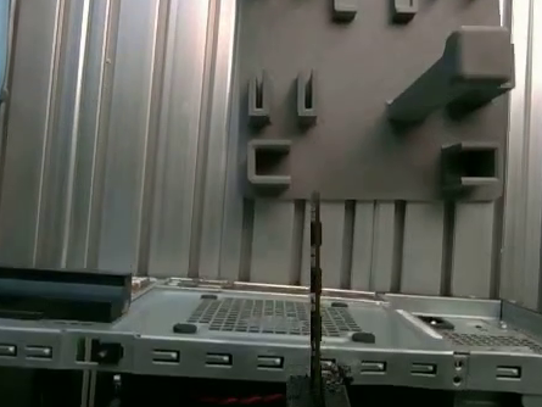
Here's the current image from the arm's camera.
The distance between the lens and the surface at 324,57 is 375 mm.
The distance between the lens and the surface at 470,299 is 371 mm.
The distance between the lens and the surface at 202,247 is 378 mm.
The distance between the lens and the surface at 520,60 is 381 mm.
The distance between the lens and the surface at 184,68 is 380 mm.
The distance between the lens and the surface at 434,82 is 265 mm.
